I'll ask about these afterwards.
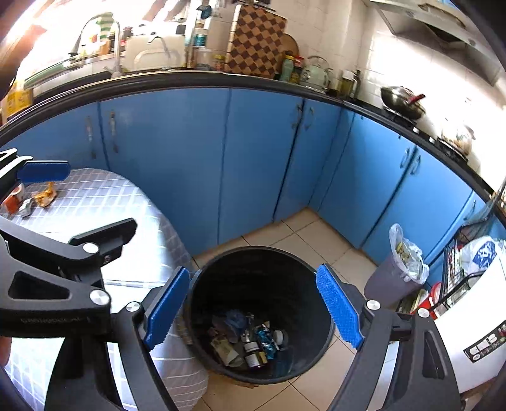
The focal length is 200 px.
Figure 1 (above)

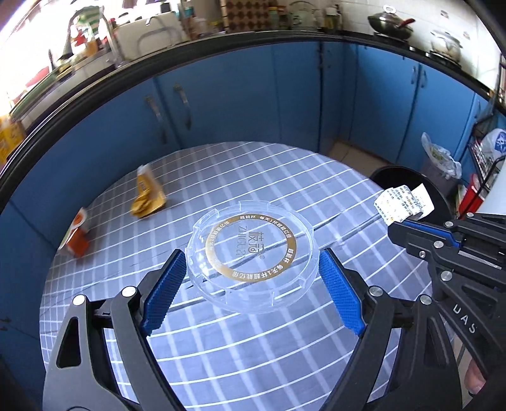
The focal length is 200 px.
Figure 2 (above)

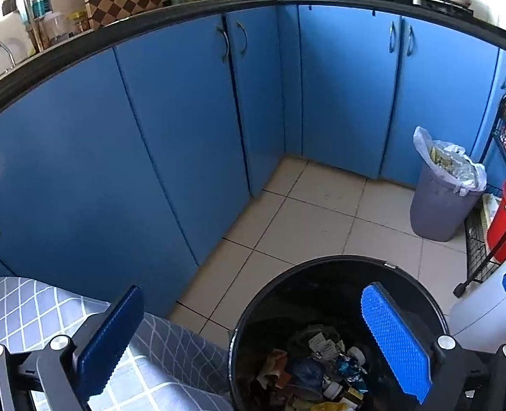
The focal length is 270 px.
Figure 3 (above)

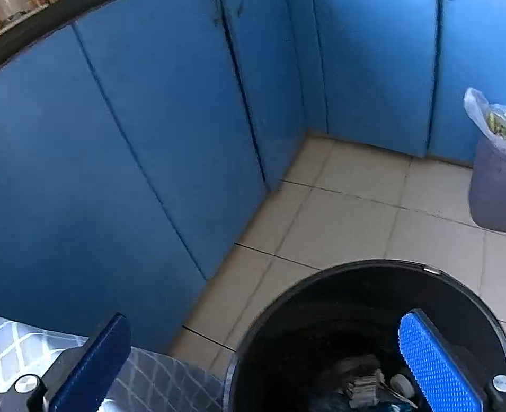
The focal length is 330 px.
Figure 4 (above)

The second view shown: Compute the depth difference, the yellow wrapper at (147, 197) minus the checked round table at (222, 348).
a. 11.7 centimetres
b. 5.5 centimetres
a. 11.7 centimetres
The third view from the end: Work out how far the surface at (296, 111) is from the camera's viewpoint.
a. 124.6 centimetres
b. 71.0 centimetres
b. 71.0 centimetres
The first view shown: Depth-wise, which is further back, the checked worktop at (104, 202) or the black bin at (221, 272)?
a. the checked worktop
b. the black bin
b. the black bin
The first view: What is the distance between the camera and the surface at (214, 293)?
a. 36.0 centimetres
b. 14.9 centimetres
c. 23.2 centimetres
a. 36.0 centimetres
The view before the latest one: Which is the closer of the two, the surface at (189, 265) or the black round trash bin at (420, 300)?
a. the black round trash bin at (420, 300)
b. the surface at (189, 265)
a. the black round trash bin at (420, 300)
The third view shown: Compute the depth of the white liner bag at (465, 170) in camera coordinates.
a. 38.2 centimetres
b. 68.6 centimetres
b. 68.6 centimetres
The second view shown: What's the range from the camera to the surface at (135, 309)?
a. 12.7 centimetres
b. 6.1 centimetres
b. 6.1 centimetres
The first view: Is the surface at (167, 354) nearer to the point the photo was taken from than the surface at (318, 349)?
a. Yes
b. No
a. Yes
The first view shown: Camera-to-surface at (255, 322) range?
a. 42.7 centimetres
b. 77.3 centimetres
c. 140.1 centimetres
a. 42.7 centimetres
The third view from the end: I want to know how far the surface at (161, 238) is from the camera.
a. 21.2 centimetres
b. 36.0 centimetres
a. 21.2 centimetres
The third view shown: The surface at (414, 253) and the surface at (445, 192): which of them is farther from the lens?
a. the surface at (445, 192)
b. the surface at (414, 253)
b. the surface at (414, 253)
